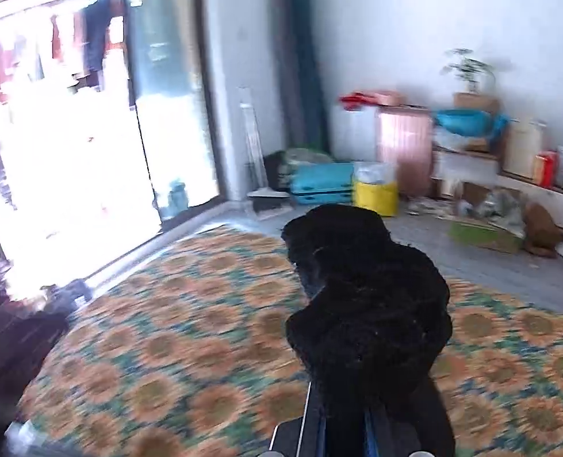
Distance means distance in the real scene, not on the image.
The distance of the point at 176,374 from the point at 353,454 is about 0.35 meters.
In camera coordinates, the point at 164,194 has a depth of 2.56 meters.
The depth of the point at 546,71 is 1.61 meters.
Checking the point at 451,42 against the point at 176,374, the farther from the camera turns out to be the point at 451,42.
Seen from the camera, of the point at 353,454 and the point at 518,425 the further one is the point at 518,425.
The distance from the point at 451,42 to the point at 455,122 is 0.70 meters.
The z-distance from the camera to the point at 455,122 is 1.84 meters.
